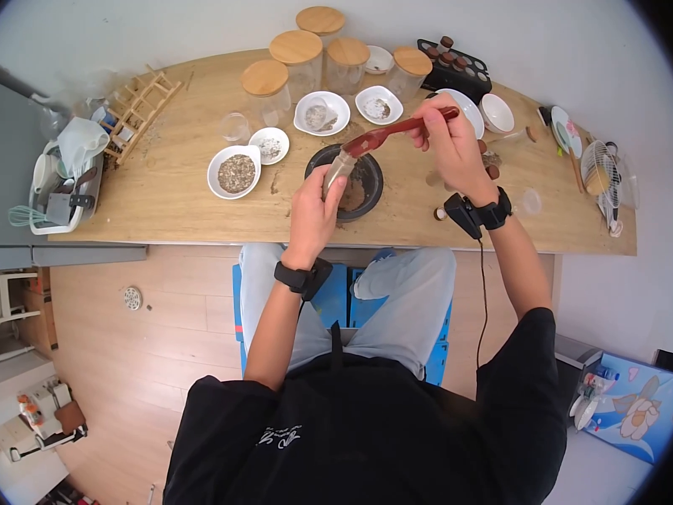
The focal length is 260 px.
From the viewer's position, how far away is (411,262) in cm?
67.9

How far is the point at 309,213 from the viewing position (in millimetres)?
343

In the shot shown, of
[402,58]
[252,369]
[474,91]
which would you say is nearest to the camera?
[252,369]

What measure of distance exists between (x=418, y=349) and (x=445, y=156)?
46.9 centimetres

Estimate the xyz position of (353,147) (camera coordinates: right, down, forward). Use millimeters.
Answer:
(25, -141, 327)

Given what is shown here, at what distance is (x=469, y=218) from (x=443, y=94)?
0.547 ft

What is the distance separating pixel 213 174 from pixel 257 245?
7.99 inches

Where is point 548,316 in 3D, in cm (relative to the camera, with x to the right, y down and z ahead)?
(31.6, 9.3, 27.8)

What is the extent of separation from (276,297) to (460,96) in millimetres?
593

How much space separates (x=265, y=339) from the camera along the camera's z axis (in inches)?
13.84

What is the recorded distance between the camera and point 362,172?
0.473 metres

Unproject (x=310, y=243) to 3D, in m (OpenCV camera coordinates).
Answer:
(-0.036, -0.012, 0.352)

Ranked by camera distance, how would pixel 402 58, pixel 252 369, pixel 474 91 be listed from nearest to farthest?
pixel 252 369 → pixel 402 58 → pixel 474 91

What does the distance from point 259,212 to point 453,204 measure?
1.207 feet

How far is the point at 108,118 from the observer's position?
440mm

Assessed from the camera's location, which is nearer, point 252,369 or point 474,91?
point 252,369

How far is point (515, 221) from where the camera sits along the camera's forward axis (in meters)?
0.270

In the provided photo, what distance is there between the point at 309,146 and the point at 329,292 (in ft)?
2.291

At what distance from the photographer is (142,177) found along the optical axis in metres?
0.490

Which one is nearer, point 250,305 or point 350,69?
point 350,69

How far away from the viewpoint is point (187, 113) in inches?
19.75

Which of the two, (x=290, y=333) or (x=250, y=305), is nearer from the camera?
(x=290, y=333)

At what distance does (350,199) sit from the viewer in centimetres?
48.6
